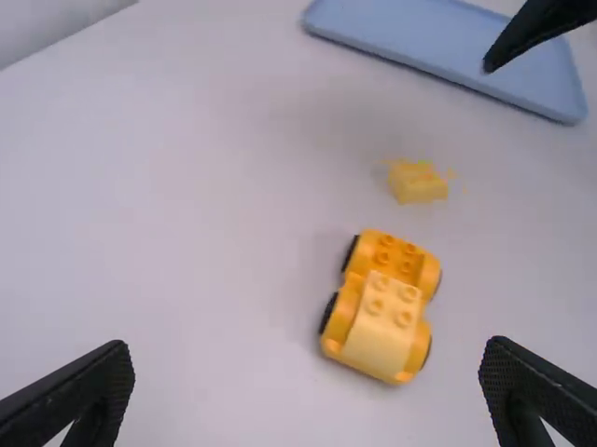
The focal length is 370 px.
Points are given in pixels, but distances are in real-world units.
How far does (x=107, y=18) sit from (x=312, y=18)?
0.248 meters

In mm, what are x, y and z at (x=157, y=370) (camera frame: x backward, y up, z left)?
(-194, -77, 80)

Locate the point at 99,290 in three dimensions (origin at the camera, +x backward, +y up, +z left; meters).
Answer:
(-0.215, -0.038, 0.123)

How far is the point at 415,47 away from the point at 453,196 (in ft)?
0.887

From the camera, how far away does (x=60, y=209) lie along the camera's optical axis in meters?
0.244

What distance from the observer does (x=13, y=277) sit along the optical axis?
0.690ft

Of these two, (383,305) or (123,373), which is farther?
(383,305)

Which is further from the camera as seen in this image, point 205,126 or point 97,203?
point 205,126

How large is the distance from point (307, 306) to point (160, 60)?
30.3cm

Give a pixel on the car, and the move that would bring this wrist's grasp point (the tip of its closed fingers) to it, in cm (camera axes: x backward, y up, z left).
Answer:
(384, 308), offset (-10.2, -1.0, -4.2)

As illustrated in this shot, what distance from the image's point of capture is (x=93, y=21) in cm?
41.8

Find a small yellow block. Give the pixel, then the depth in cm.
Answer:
[416,181], 29.7 cm

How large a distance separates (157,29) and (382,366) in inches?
16.83

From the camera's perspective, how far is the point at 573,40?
62.9cm

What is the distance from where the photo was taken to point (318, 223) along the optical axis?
0.277m

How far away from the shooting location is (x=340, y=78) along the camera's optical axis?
1.353 ft

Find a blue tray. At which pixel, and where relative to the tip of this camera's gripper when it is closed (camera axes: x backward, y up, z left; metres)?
(411, 47), offset (-0.391, 0.277, -0.141)

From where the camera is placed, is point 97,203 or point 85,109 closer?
point 97,203

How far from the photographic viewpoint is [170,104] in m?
0.332

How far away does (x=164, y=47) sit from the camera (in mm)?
389
